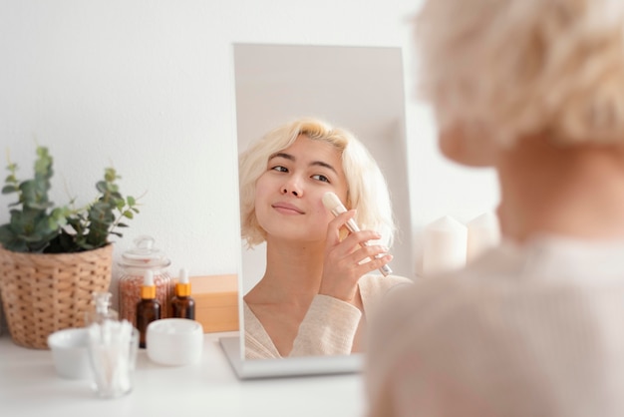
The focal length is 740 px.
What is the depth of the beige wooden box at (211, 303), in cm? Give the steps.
Opposite edges: (214, 275), (214, 332)
Real size ≈ 10.7 cm
Size in pixels = 332 − 275 = 57 px
Depth = focal length × real size ÷ size in pixels = 740 × 10.7 ÷ 57 = 138.9 cm
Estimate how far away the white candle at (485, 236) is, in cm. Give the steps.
Opposite edges: (493, 211), (467, 262)
Real size ≈ 11.6 cm
Size in pixels = √((493 − 467)² + (262 − 211)²) = 57 px
Depth = focal length × real size ÷ size in pixels = 740 × 11.6 ÷ 57 = 150.6 cm
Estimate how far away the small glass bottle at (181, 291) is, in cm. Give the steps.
Opposite edges: (183, 268), (183, 318)
Real size ≈ 8.8 cm
Size in pixels = 318 − 268 = 50 px
Depth = focal length × real size ÷ size in pixels = 740 × 8.8 ÷ 50 = 130.2 cm
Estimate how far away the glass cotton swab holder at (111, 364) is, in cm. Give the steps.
Opposite edges: (111, 320), (110, 398)
Real size ≈ 11.2 cm
Size in pixels = √((111 − 110)² + (398 − 320)²) = 78 px
Depth = focal length × real size ÷ size in pixels = 740 × 11.2 ÷ 78 = 106.3 cm
